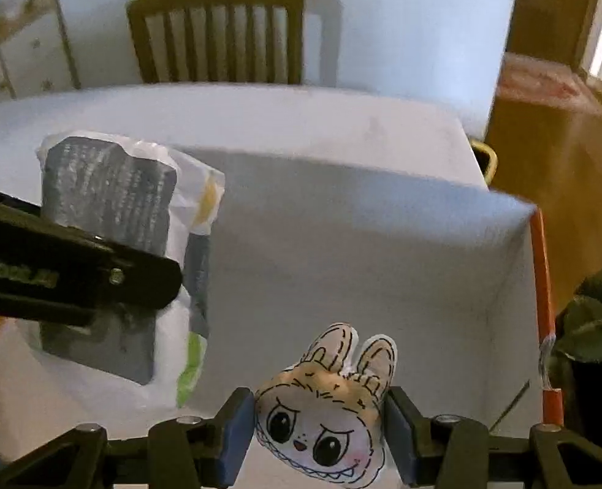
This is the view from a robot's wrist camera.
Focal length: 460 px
Which has the larger distance to the camera, the wooden chair at (219, 34) or the rabbit-eared monster face toy at (323, 420)? -> The wooden chair.
Estimate the true distance between the rabbit-eared monster face toy at (323, 420) and the wooden chair at (219, 34). -> Around 1131 millimeters.
Estimate the distance from the camera to the surface at (279, 122). -> Around 499 millimeters.
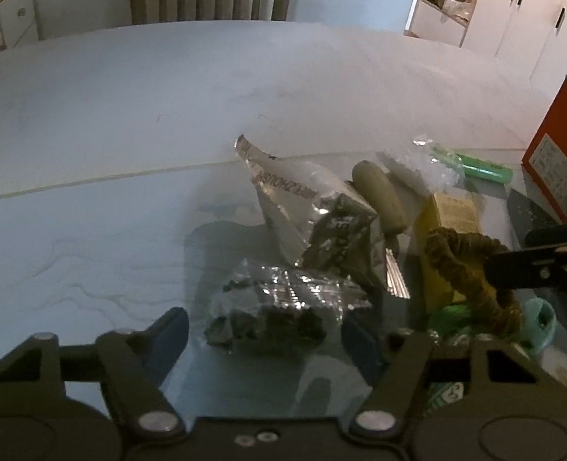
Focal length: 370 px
Which has the larger distance to the camera, the surface at (161, 48) or the crinkled foil packet at (292, 293)? -> The surface at (161, 48).
Estimate the true distance between the surface at (98, 428) and the silver pouch at (302, 198). -> Around 130 millimeters.
Estimate the distance from the camera to the silver pouch at (302, 198). -> Around 166 millimeters.
